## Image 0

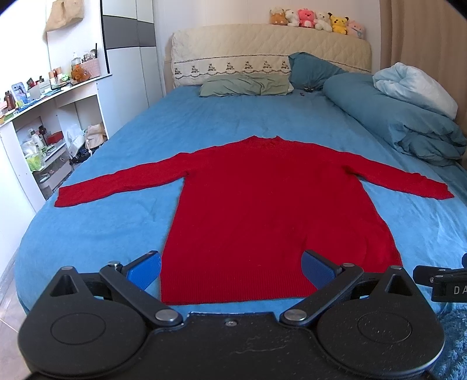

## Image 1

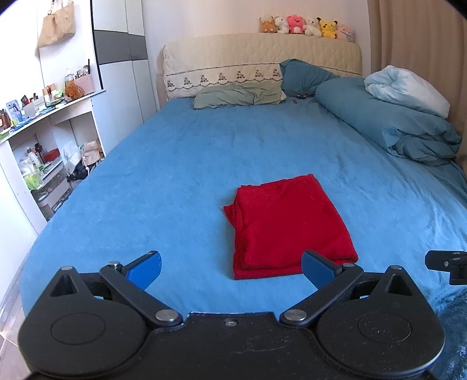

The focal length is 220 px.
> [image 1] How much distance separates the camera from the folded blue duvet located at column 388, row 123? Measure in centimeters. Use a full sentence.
The photo places the folded blue duvet located at column 388, row 123 at a depth of 63.5 cm.
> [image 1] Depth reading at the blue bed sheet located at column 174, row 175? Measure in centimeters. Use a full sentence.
Measured from the camera, the blue bed sheet located at column 174, row 175 is 65.5 cm away.
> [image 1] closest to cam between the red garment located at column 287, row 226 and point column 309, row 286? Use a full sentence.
From the camera's viewpoint, the closer of the red garment located at column 287, row 226 and point column 309, row 286 is point column 309, row 286.
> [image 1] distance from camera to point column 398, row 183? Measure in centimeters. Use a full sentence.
From where the picture was taken, point column 398, row 183 is about 52.7 cm away.
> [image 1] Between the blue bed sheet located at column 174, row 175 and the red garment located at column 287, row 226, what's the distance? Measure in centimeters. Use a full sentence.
The direct distance between the blue bed sheet located at column 174, row 175 and the red garment located at column 287, row 226 works out to 39.4 cm.
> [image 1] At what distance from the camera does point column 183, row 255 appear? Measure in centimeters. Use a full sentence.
From the lens, point column 183, row 255 is about 39.5 cm away.
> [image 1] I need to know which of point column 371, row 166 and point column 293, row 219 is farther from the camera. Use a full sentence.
For point column 371, row 166 versus point column 293, row 219, the deeper object is point column 371, row 166.
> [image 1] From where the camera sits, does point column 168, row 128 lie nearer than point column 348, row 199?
nope
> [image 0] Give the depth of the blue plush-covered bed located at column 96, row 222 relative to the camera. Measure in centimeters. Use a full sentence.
The z-distance from the camera to the blue plush-covered bed located at column 96, row 222 is 42.1 cm.
